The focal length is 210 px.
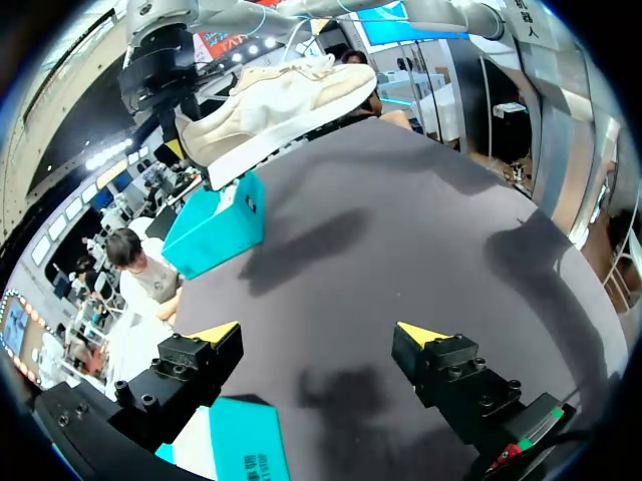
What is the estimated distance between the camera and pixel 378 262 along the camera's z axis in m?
0.377

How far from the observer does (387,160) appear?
60.4cm

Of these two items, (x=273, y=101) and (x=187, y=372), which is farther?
(x=273, y=101)

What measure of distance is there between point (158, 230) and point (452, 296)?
2.191m

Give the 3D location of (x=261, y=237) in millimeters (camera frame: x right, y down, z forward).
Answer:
(-156, -21, 561)

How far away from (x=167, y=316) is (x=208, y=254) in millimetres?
771

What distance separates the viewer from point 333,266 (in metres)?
0.413

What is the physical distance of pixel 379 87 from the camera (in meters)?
1.721

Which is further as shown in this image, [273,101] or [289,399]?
[289,399]

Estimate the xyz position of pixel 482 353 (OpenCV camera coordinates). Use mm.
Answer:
(223, 147, 198)

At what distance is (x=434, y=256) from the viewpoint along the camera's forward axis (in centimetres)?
33.4

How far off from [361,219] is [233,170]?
1.036 ft

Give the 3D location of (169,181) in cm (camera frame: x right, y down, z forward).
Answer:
(-414.3, -176.4, 461.1)

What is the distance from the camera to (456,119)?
1.437 metres

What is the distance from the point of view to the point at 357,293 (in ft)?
1.153

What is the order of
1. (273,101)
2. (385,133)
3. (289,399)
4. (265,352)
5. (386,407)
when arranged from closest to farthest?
(273,101), (386,407), (289,399), (265,352), (385,133)

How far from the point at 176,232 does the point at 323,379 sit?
0.643m

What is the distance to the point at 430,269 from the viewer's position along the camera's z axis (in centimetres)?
32.3

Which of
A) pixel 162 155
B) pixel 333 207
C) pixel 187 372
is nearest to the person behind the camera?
pixel 187 372

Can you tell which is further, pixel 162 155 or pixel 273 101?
pixel 162 155

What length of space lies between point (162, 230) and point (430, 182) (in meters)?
2.142

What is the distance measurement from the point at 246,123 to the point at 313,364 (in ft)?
1.116

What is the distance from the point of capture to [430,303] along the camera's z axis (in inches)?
11.22
